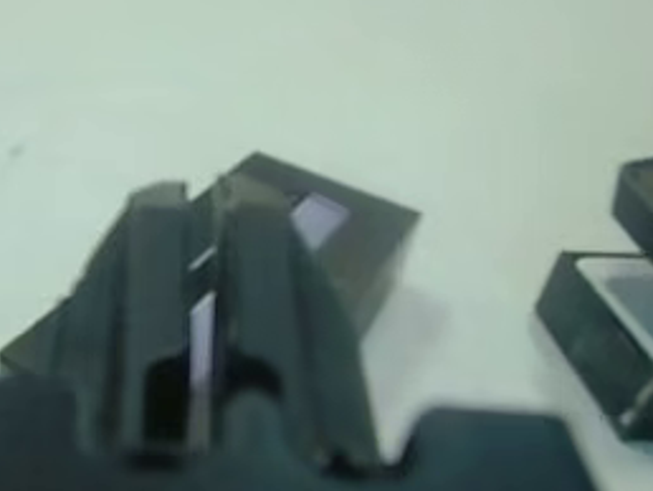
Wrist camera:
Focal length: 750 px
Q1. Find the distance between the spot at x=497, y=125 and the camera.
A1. Around 32.7 centimetres

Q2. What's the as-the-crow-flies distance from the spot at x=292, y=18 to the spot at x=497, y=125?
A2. Around 13.4 centimetres

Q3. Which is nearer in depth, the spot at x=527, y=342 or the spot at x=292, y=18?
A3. The spot at x=527, y=342

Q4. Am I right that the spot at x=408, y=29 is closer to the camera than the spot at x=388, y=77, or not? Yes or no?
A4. No

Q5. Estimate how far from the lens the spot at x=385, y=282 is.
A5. Around 19.2 centimetres

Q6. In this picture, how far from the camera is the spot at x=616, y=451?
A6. Around 18.3 centimetres

